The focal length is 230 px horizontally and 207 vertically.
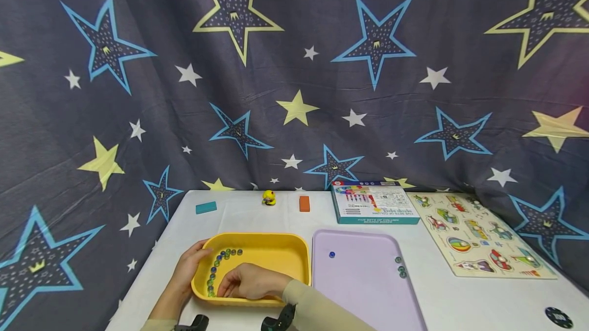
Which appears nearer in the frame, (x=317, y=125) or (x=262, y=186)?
(x=317, y=125)

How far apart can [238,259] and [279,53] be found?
0.55m

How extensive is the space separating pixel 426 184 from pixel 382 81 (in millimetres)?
423

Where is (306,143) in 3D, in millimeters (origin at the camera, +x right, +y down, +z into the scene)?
(34, -70, 672)

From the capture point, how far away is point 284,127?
0.62 meters

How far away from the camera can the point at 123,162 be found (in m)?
0.48

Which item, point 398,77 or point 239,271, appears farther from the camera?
point 398,77

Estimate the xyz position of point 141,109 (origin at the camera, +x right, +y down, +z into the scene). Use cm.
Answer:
(-37.6, -15.2, 54.6)

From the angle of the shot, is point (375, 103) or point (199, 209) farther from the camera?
point (199, 209)

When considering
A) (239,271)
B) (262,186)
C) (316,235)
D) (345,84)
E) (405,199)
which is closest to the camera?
(239,271)

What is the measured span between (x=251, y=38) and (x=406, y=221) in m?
0.64

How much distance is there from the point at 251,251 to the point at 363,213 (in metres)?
0.33

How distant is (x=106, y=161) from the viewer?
1.373 feet

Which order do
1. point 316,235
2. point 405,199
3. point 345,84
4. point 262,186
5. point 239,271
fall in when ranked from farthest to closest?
point 262,186
point 405,199
point 316,235
point 345,84
point 239,271

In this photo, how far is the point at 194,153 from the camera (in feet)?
2.24

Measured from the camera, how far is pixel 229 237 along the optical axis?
565mm

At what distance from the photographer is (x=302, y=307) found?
37.6 centimetres

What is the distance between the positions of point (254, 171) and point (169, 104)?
31.2 cm

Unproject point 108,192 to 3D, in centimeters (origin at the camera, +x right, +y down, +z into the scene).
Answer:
(-35.7, 5.8, 42.9)

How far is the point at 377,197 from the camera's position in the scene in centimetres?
70.4

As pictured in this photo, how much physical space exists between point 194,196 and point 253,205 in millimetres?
205

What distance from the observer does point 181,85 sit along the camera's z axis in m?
0.56

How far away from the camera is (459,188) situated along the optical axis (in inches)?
29.66
